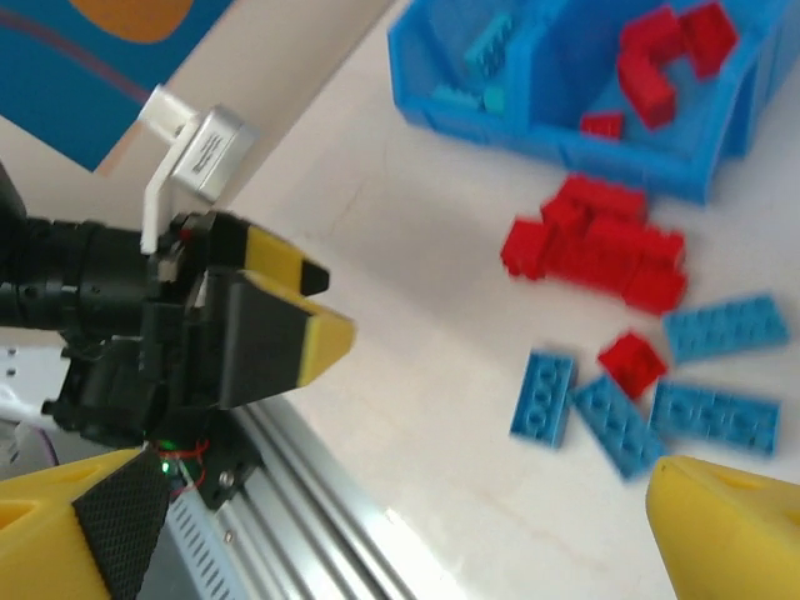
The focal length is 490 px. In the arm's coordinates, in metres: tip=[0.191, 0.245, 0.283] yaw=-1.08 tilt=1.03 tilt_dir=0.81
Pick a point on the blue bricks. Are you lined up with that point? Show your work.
Blue bricks: pixel (544, 398)
Spot straight below the gripper: (603, 534)
Gap right in the picture: about -0.022 m
Gap up in the picture: about 0.086 m
Picture right, in the arm's axes = (cos(yaw), sin(yaw)) = (cos(-1.08), sin(-1.08)) = (0.471, -0.882)
Picture up, in the arm's axes = (-sin(yaw), cos(yaw)) = (0.882, 0.471)
Move = gap right * picture right + gap up * picture up = -0.022 * (0.471, -0.882) + 0.086 * (0.882, 0.471) = (0.065, 0.060) m
Target = tip + move = (0.191, 0.245) + (0.065, 0.060) = (0.256, 0.305) m
Length of the move = sqrt(0.065^2 + 0.060^2) = 0.088 m
Lined up (within 0.02 m)? 0.088 >= 0.02, so no
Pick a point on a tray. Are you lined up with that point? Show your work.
Tray: pixel (700, 164)
Spot straight below the gripper: (603, 534)
Gap right in the picture: about 0.105 m
Gap up in the picture: about 0.211 m
Picture right, in the arm's axes = (cos(yaw), sin(yaw)) = (cos(-1.08), sin(-1.08)) = (0.471, -0.882)
Picture up, in the arm's axes = (-sin(yaw), cos(yaw)) = (0.882, 0.471)
Move = gap right * picture right + gap up * picture up = 0.105 * (0.471, -0.882) + 0.211 * (0.882, 0.471) = (0.236, 0.007) m
Target = tip + move = (0.191, 0.245) + (0.236, 0.007) = (0.427, 0.252) m
Length of the move = sqrt(0.236^2 + 0.007^2) = 0.236 m
Lined up (within 0.02 m)? 0.236 >= 0.02, so no
